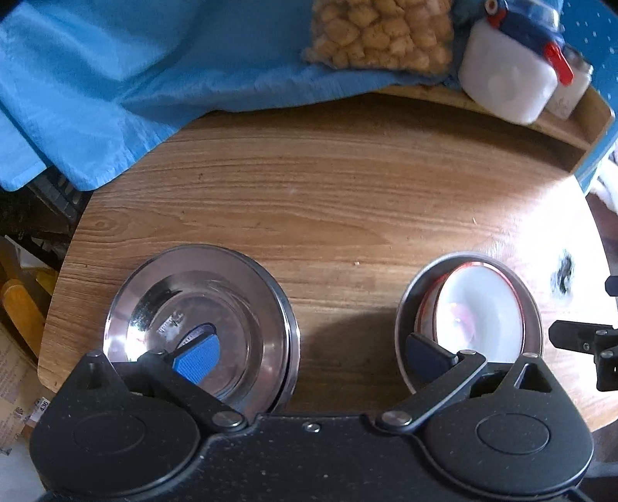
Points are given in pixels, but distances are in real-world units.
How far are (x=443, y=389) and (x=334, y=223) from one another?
0.695 feet

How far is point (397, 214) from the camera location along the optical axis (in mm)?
272

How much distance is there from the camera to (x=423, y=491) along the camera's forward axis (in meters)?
0.038

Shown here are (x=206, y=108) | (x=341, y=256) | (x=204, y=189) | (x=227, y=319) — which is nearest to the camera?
(x=227, y=319)

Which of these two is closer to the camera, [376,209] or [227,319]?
[227,319]

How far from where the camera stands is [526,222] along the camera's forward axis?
10.48 inches

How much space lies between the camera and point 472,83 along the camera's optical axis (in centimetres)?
23.4

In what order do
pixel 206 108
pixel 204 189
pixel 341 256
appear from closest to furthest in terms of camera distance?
pixel 341 256 < pixel 204 189 < pixel 206 108

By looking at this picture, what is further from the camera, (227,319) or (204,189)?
(204,189)

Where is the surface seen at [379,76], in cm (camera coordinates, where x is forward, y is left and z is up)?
(25.9, -7.2, 20.3)

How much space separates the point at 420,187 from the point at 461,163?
0.077 meters

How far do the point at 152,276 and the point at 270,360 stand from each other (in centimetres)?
12.2

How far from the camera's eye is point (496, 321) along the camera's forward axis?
17.6cm

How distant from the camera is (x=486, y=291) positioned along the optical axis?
0.178 meters

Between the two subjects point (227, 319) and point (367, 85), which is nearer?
point (227, 319)

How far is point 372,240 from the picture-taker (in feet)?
0.858

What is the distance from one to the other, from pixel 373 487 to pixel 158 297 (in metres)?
0.231

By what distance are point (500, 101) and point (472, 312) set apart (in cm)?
22.7

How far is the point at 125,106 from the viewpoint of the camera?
288mm

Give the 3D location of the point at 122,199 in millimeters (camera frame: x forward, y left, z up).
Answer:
(292, 230, 81)

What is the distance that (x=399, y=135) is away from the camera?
1.041 ft

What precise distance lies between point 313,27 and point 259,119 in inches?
5.46

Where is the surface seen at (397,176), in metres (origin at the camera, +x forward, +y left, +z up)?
(0.291, -0.090, 0.096)
